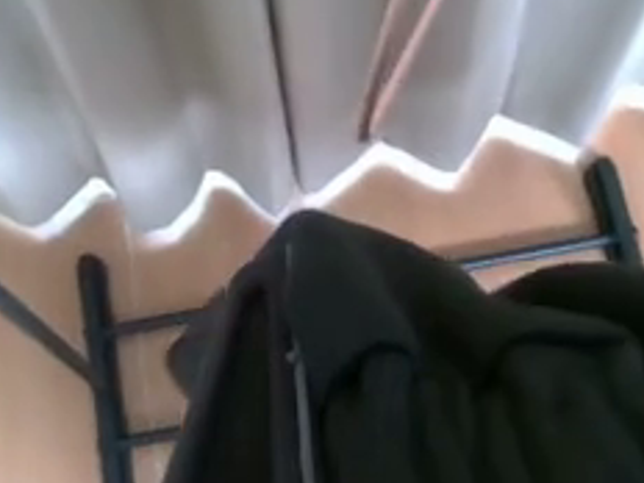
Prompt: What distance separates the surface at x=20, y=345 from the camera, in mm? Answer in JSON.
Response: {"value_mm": 1296}

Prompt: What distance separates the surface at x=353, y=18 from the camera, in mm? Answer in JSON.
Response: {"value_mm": 1000}

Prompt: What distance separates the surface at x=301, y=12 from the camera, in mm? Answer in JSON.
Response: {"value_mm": 906}

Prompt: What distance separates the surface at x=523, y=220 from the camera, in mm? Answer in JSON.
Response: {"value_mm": 1346}

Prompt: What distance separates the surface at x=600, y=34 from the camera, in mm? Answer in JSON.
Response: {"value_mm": 1116}

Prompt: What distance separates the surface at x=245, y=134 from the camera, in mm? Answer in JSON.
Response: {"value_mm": 1125}

